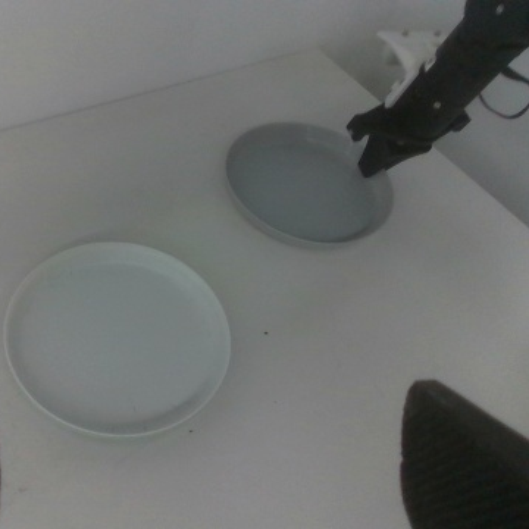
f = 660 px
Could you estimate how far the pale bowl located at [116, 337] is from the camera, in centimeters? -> 58.2
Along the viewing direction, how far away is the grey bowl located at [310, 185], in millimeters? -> 755
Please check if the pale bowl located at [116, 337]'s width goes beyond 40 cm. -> No.
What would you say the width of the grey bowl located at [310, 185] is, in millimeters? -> 191
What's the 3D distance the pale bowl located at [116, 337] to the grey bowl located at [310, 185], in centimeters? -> 30.8
